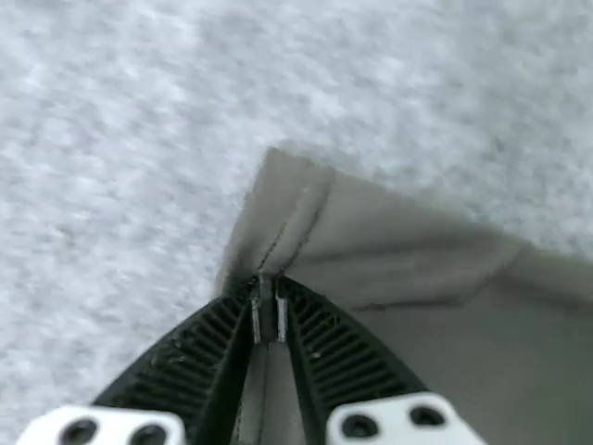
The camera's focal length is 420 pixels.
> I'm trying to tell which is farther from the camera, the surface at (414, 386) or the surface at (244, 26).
My answer is the surface at (244, 26).
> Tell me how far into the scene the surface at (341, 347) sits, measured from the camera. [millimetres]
I'd say 94 mm.
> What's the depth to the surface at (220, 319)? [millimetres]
Roughly 105 mm from the viewpoint.
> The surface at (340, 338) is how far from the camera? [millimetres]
It's roughly 96 mm from the lens.
